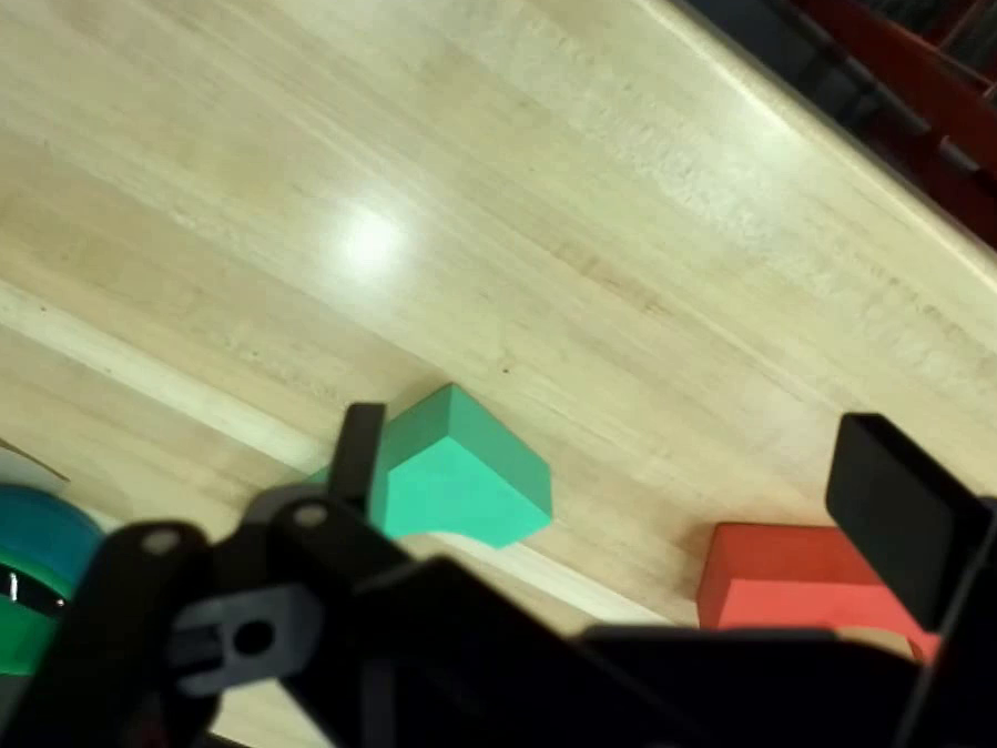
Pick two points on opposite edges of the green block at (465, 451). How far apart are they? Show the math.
Actual size ≈ 6.7 cm
Edges: (458, 534), (470, 395)
Size in the image = √((470 - 458)² + (534 - 395)²) = 140 px
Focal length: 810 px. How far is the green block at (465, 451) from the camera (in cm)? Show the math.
Distance from the camera = focal length · actual size / size in the image = 810 · 6.7 / 140 = 38.8 cm
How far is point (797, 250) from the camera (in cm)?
32.9
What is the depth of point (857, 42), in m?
1.06
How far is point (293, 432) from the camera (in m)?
0.41
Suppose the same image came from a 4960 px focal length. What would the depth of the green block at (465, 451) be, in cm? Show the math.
Distance from the camera = focal length · actual size / size in the image = 4960 · 6.7 / 140 = 237.4 cm
